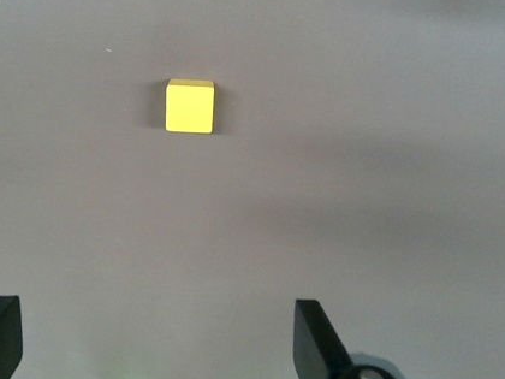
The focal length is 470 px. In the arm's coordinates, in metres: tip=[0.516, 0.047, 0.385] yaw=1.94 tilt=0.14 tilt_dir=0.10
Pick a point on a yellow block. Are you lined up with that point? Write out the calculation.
Yellow block: pixel (188, 96)
Spot straight below the gripper: (191, 116)
Offset right in the picture ≈ -0.003 m
Offset up in the picture ≈ 0.022 m
Picture right, in the arm's axes = (cos(yaw), sin(yaw)) = (cos(1.94), sin(1.94)) = (-0.361, 0.933)
Picture up, in the arm's axes = (-sin(yaw), cos(yaw)) = (-0.933, -0.361)
Move = offset right * picture right + offset up * picture up = -0.003 * (-0.361, 0.933) + 0.022 * (-0.933, -0.361) = (-0.019, -0.011) m
Goal = tip + move = (0.516, 0.047) + (-0.019, -0.011) = (0.497, 0.036) m
Distance to move = sqrt((-0.019)^2 + (-0.011)^2) = 0.022 m
Lined up (within 0.02 m)? 0.022 >= 0.02, so no
